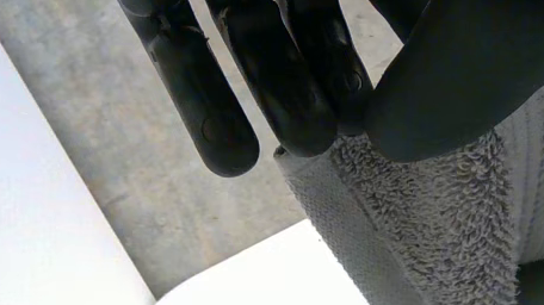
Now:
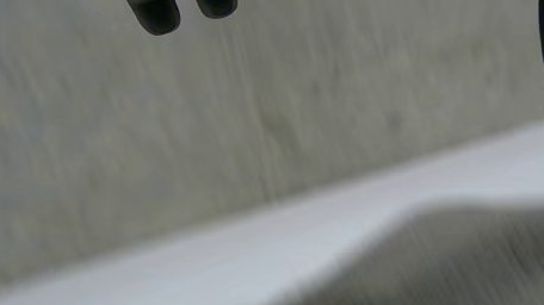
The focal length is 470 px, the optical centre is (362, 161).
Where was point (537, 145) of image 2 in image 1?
out of view
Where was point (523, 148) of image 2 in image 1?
out of view
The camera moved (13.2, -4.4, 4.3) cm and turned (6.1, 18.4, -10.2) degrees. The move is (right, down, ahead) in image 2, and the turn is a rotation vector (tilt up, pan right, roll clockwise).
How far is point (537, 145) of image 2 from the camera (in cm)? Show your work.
In image 1: out of view, so can't triangulate
Estimated depth ≈ 75.6 cm
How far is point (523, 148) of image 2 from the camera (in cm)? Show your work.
In image 1: out of view, so can't triangulate
Estimated depth ≈ 75.4 cm
